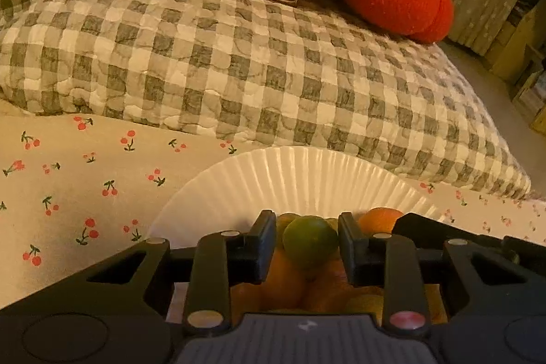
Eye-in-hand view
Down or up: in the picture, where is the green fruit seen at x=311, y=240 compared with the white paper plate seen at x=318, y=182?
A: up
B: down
B
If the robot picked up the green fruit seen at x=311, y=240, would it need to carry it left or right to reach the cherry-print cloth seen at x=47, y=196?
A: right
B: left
B
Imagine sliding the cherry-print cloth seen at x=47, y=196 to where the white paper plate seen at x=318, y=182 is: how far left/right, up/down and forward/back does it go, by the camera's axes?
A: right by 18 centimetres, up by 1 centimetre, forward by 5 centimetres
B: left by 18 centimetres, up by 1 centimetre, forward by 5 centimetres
A
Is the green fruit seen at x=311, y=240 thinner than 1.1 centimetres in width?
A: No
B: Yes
A
